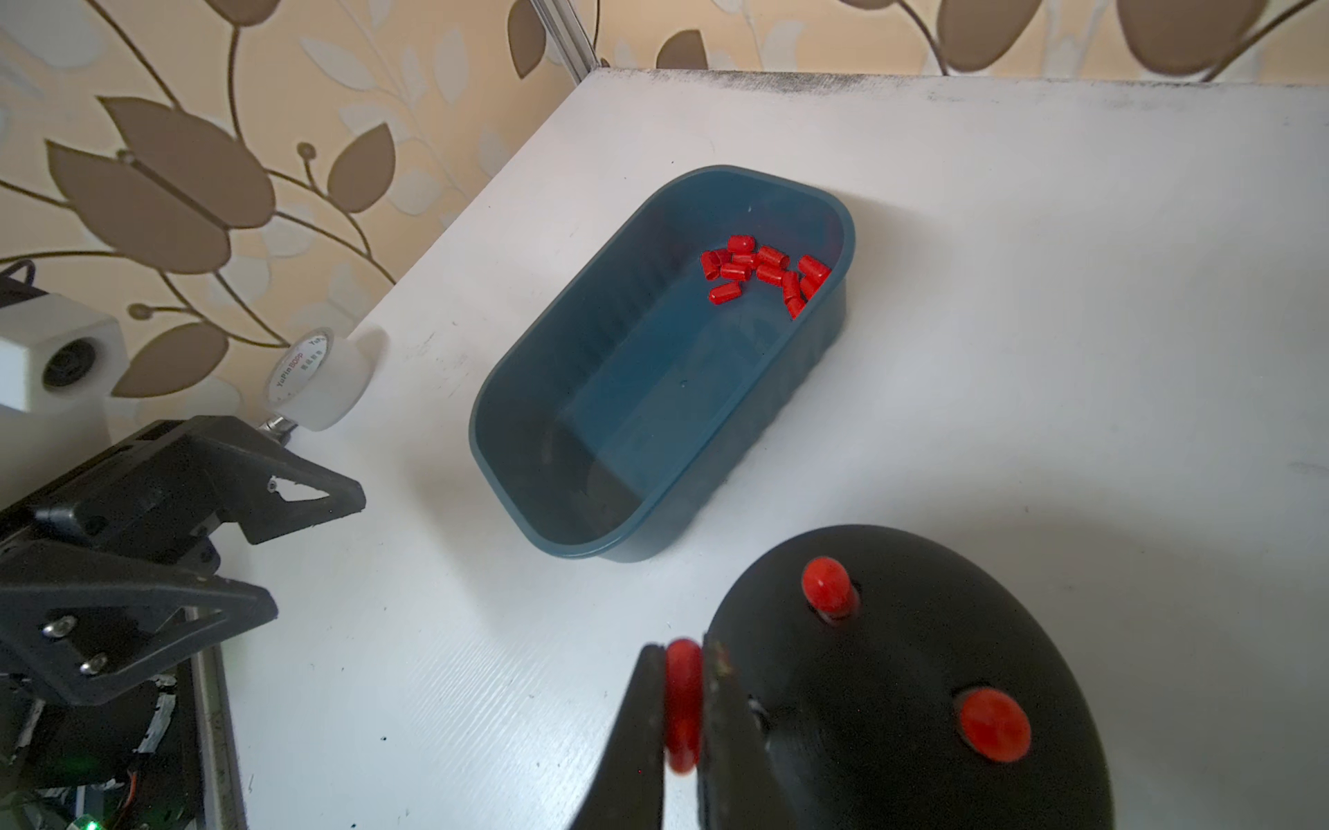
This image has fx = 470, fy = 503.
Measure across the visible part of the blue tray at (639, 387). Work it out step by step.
Physical size ~ 25.2 cm
Edges: (522, 530), (802, 185)
Apparent size = sqrt((802 - 522)**2 + (530 - 185)**2) = 444 px
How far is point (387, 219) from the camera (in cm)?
62.1
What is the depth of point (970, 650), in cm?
11.2
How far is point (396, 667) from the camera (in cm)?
32.1
